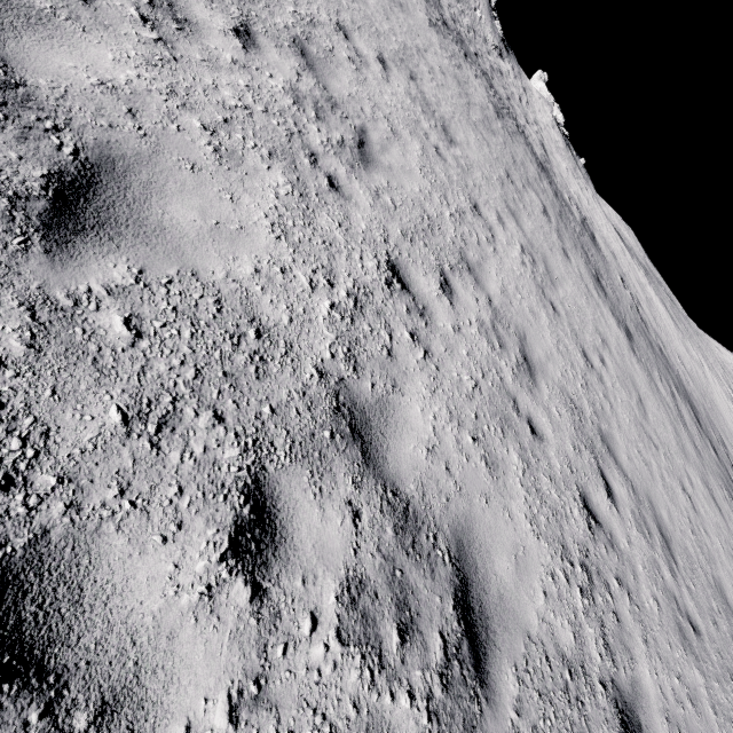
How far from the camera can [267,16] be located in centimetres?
532

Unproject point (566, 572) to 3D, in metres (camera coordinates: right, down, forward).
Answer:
(2.20, 2.26, 4.04)

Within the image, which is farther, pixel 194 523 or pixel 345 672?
pixel 345 672

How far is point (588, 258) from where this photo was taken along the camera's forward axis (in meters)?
13.3

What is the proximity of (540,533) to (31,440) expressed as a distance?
444 centimetres

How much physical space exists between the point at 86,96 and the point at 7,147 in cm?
90

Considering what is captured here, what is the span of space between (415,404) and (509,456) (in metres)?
1.54

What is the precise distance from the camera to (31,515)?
157 centimetres

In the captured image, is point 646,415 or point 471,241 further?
point 646,415

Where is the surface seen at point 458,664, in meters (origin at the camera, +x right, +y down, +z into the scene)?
(0.66, 2.13, 2.62)

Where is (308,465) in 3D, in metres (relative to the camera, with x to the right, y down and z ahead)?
(-0.41, 0.70, 2.58)

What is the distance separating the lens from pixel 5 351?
177 centimetres

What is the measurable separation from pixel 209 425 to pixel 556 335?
7.13 metres

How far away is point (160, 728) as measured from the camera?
1.53 m

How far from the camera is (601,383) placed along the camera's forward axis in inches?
316

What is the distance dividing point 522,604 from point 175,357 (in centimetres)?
362

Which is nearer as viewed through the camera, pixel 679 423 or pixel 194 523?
pixel 194 523

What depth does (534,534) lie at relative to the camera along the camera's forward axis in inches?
156

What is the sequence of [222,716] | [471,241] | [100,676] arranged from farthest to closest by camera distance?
[471,241] → [222,716] → [100,676]

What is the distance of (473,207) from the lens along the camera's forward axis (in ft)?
24.5

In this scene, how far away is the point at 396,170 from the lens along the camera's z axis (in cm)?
591

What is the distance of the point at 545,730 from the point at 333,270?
4289 mm

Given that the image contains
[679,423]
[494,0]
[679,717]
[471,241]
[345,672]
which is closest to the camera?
[345,672]
